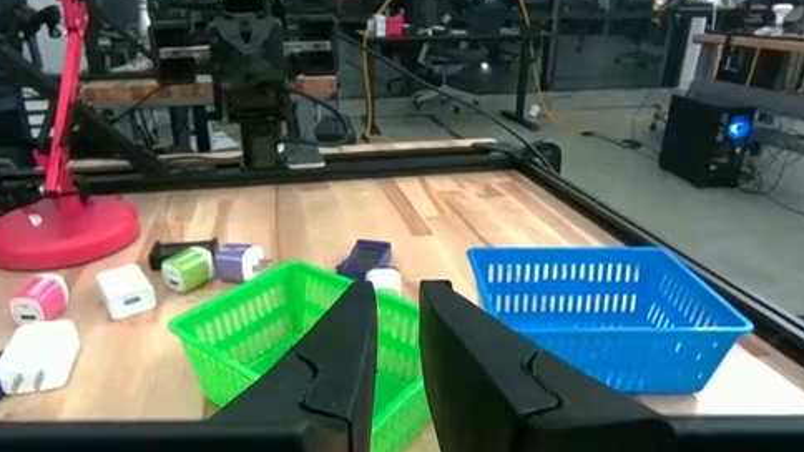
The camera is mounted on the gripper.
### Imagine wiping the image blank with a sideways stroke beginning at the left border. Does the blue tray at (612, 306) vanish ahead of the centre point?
no

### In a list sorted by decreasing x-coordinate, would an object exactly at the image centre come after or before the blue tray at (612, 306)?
after

